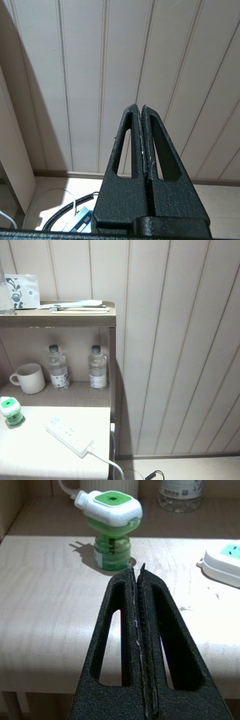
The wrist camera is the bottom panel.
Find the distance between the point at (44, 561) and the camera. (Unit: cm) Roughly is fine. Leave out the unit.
43
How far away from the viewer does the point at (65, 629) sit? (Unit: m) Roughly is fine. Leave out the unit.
0.34
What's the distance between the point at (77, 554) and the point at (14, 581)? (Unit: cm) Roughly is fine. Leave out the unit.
9
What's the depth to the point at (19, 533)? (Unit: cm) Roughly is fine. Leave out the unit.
49
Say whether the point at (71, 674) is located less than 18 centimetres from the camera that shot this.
Nope
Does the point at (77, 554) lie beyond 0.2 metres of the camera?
Yep
